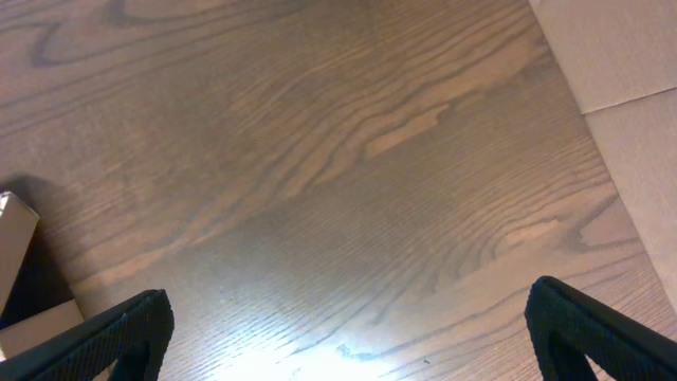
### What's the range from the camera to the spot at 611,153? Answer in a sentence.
Along the camera's viewing axis, the spot at 611,153 is 0.422 m out.

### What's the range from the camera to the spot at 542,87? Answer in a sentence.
Along the camera's viewing axis, the spot at 542,87 is 0.427 m out.

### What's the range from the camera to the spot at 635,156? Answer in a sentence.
Along the camera's viewing axis, the spot at 635,156 is 0.399 m out.

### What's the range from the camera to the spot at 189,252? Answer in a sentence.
Along the camera's viewing axis, the spot at 189,252 is 0.385 m out.

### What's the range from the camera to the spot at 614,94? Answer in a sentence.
Along the camera's viewing axis, the spot at 614,94 is 0.389 m out.

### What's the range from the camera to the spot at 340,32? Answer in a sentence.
Along the camera's viewing axis, the spot at 340,32 is 0.405 m out.

